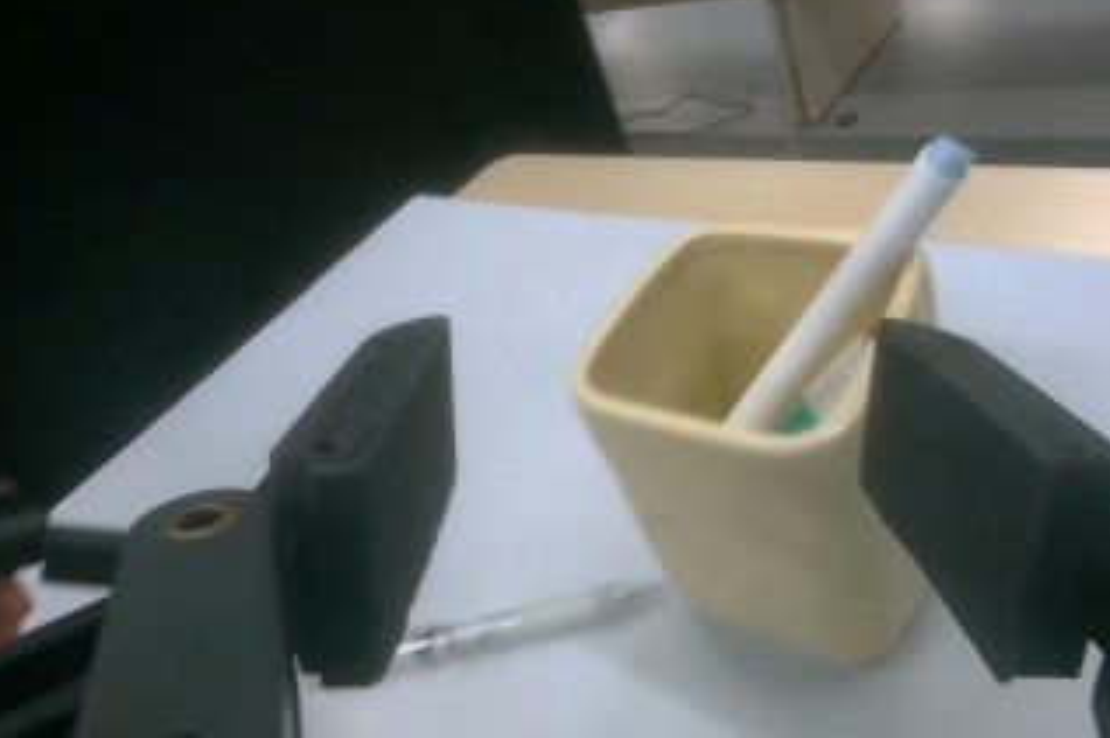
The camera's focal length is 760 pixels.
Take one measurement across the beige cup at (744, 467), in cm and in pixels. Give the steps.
Physical size: about 12.7 cm
Opposite edges: (697, 235), (778, 633)
Size in the image = sqrt((778 - 697)^2 + (633 - 235)^2) = 406 px
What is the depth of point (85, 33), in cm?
104.1
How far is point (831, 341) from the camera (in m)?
0.21
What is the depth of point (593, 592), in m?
0.28
